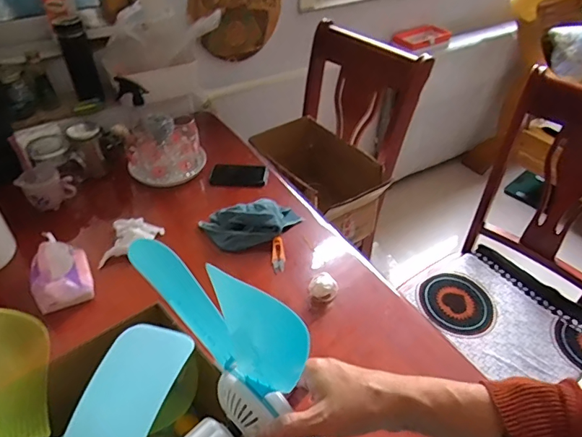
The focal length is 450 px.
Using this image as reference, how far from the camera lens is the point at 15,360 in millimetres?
487

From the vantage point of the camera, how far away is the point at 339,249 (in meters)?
0.949

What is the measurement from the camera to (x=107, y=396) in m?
0.460

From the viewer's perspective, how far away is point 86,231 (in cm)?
105.0

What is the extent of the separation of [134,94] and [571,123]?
3.550ft

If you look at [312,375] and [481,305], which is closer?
[312,375]

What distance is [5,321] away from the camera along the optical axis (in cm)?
50.0

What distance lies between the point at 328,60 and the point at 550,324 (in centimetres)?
93.5

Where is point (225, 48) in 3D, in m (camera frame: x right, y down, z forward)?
(-0.205, -0.531, 1.400)

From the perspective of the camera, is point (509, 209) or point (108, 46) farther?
point (509, 209)

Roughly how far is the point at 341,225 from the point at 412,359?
548mm

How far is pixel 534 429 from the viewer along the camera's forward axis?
1.031ft

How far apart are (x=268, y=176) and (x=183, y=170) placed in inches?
8.08

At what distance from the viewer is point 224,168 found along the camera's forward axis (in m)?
1.096

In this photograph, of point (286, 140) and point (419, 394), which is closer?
point (419, 394)

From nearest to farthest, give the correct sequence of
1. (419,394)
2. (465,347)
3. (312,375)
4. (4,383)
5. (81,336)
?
(419,394)
(312,375)
(4,383)
(81,336)
(465,347)

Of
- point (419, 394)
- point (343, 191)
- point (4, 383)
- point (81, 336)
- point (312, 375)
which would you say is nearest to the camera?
point (419, 394)

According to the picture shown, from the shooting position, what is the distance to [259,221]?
91.0 centimetres

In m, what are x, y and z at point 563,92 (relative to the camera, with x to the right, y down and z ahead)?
(0.623, -0.287, 1.022)

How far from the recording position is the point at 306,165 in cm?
139.2

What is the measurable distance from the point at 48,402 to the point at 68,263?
0.362 m

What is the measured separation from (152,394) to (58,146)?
75.0 centimetres

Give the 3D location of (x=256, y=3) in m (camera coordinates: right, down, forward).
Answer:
(-0.105, -0.659, 1.370)
